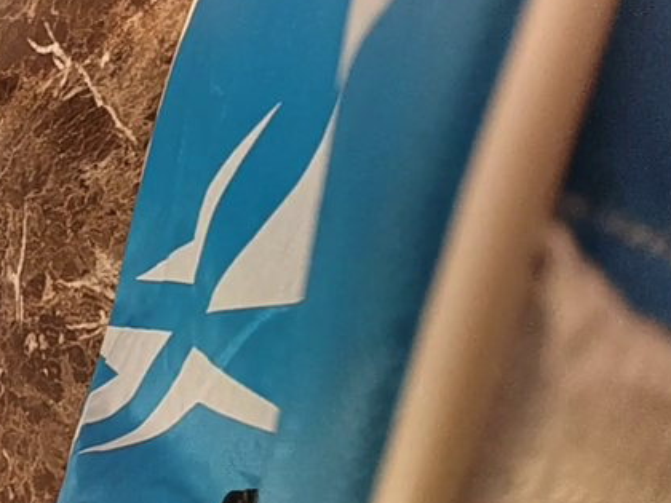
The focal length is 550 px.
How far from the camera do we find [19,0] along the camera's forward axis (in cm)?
33.3

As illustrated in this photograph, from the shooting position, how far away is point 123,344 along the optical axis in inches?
8.21

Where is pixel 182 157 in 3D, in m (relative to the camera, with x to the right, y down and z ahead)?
(-0.058, -0.036, 0.203)

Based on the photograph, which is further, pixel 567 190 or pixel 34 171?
pixel 34 171

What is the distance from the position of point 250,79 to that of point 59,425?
0.644ft

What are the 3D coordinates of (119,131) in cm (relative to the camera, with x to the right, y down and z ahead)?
(-10.1, -5.7, 24.0)

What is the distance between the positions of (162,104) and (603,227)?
17.5 cm

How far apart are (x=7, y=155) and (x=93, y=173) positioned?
11.2cm

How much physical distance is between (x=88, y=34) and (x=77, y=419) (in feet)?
0.681

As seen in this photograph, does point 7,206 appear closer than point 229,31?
No

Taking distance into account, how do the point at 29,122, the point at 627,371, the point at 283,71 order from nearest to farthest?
the point at 627,371, the point at 283,71, the point at 29,122

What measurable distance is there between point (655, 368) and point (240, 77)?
0.162m

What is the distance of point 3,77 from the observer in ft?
1.071

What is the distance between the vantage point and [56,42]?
0.287 meters

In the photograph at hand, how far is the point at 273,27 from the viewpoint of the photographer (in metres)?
0.181

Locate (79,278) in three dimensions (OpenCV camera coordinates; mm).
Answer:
(-124, 14, 246)

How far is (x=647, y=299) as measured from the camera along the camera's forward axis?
0.403 feet

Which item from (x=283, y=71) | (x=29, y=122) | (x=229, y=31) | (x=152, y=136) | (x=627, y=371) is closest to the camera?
(x=627, y=371)

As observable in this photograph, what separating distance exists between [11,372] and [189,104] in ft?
0.656

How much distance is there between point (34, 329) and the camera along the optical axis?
26.5cm

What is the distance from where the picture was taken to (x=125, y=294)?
21.4cm

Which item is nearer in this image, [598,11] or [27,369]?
[598,11]

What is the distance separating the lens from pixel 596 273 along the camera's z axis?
129 mm
